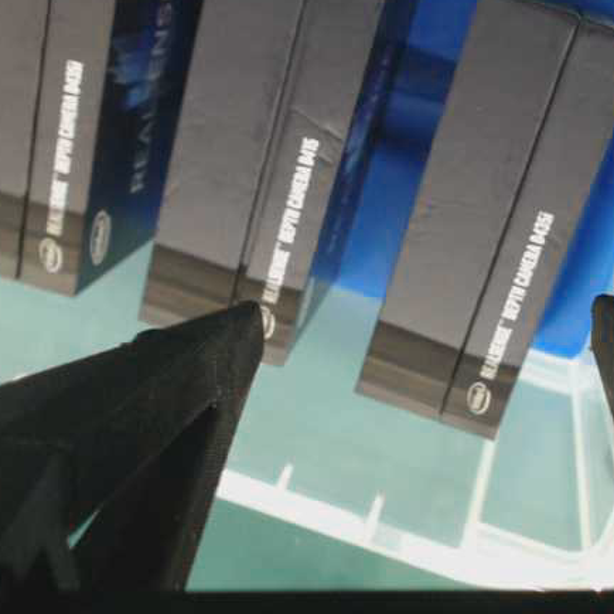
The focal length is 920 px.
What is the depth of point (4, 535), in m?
0.081
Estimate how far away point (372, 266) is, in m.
0.409
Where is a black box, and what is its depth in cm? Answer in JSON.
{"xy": [518, 41], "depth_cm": 28.1}
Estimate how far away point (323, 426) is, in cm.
32.8
